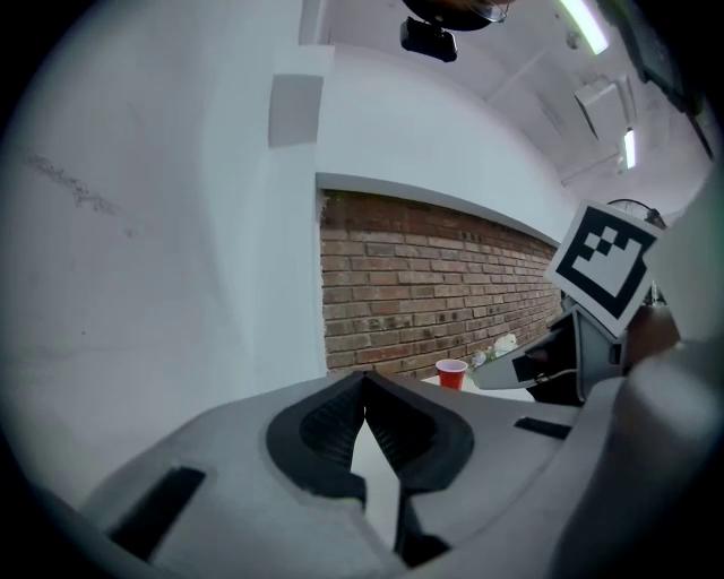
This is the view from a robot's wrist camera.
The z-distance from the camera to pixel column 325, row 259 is 60.9 centimetres.
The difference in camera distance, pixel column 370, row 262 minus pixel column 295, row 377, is 29.5 centimetres.
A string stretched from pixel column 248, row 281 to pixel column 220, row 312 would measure 13.7 centimetres.
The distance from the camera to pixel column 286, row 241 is 38.5 centimetres.
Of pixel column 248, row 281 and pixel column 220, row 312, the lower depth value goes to pixel column 220, row 312.
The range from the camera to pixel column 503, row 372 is 11.6 centimetres.
